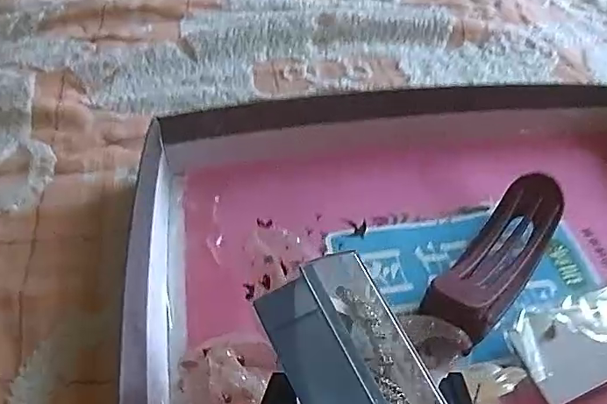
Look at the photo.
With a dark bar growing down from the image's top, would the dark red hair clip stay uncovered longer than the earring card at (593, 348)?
no
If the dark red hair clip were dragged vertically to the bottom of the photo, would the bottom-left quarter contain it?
no
